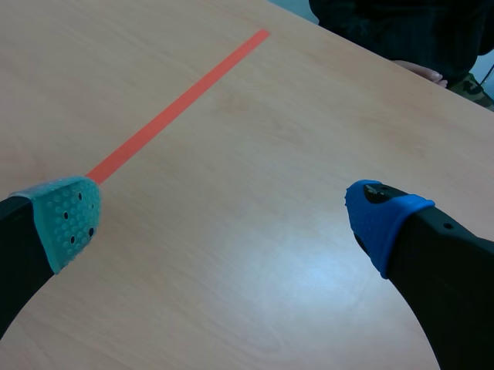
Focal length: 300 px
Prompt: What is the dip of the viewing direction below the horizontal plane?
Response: 57°

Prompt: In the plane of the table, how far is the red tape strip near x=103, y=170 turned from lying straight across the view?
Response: 59°

